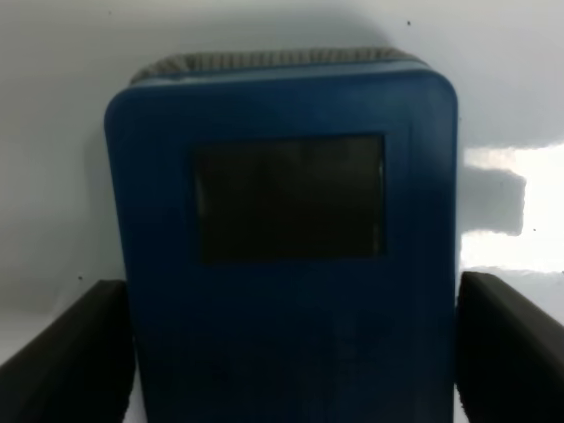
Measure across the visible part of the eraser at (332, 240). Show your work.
Real size ≈ 5.1 cm
Endpoints: (121, 240), (454, 240)
Apparent size = 454 - 121 = 333 px
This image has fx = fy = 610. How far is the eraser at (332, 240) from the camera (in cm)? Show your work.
Distance from the camera = focal length * real size / apparent size = 610 * 5.1 / 333 = 9.3 cm
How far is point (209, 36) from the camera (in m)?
0.114
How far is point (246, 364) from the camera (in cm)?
9.8
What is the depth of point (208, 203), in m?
0.091
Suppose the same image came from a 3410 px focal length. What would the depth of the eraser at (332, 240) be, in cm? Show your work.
Distance from the camera = focal length * real size / apparent size = 3410 * 5.1 / 333 = 52.2 cm
